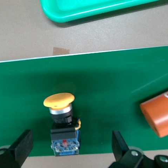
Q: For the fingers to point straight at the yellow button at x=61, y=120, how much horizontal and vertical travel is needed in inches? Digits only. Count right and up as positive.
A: (-0.6, 0.6)
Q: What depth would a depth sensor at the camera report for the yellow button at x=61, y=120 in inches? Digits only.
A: 6.5
